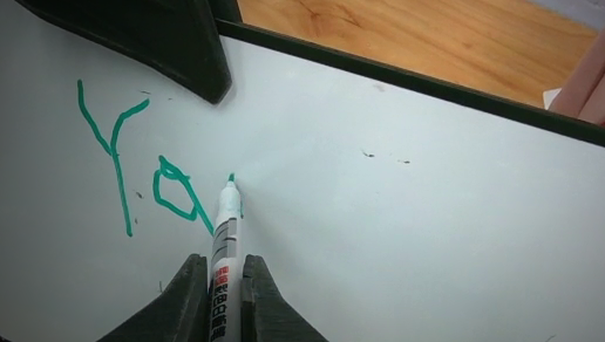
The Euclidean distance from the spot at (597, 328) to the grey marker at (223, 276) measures 0.147 m.
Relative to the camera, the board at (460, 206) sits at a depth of 0.189 m.
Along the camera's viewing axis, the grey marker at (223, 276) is 0.123 m out.
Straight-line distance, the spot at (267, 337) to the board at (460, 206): 0.123 m.
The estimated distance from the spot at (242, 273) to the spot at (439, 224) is 0.094 m.
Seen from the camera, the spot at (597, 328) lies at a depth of 0.191 m.
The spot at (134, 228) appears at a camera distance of 0.225 m.
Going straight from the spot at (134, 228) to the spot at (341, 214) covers 0.096 m.
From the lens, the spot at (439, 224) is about 0.193 m away.
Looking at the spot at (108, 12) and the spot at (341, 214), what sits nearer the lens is the spot at (108, 12).
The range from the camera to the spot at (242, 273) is 0.127 m.
